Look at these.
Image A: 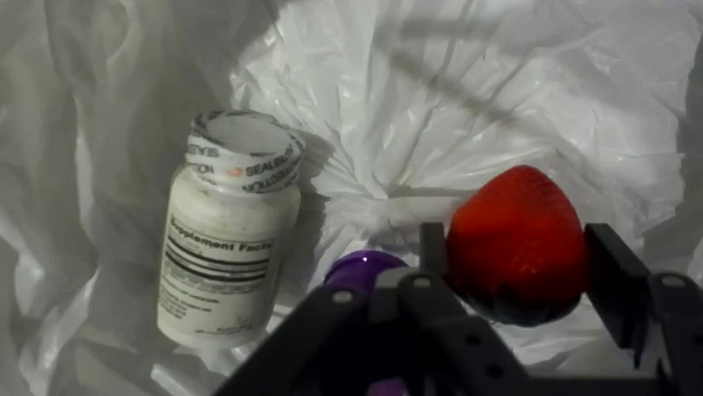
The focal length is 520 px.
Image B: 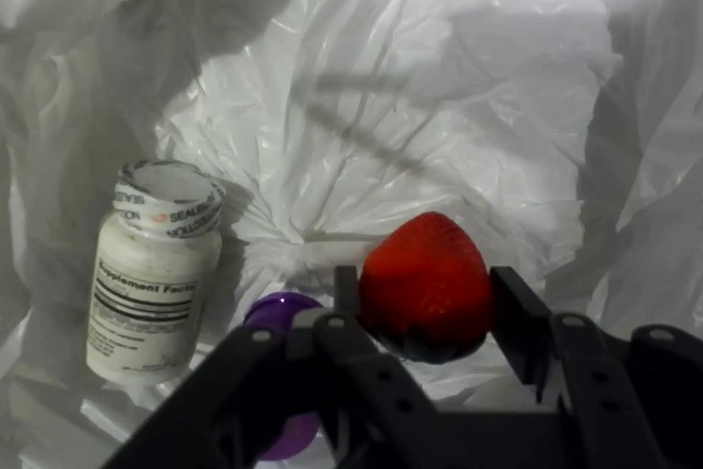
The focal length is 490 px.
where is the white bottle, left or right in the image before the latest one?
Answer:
left
